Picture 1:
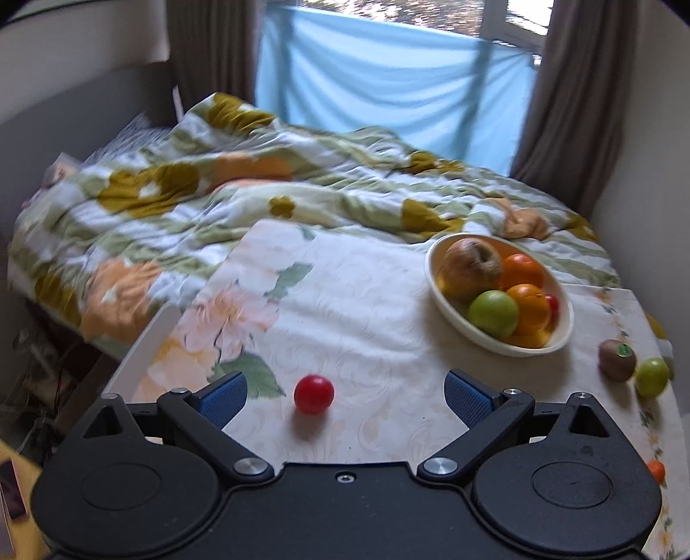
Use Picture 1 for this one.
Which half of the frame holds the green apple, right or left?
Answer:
right
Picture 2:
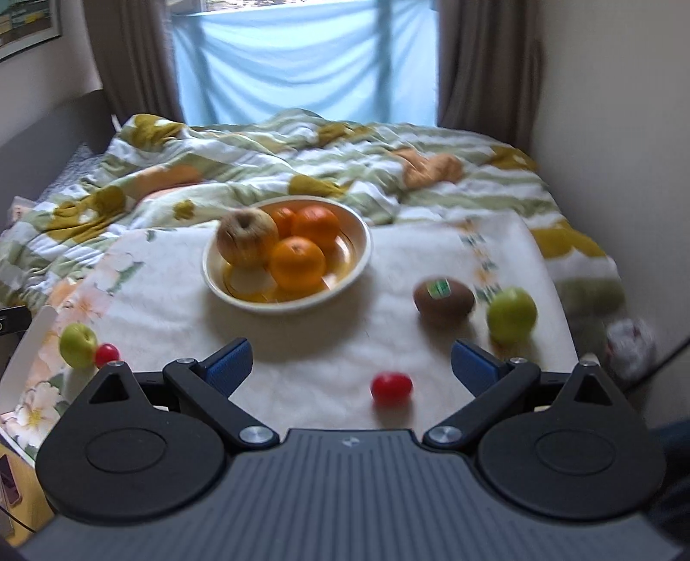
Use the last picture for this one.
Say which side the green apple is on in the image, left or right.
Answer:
right
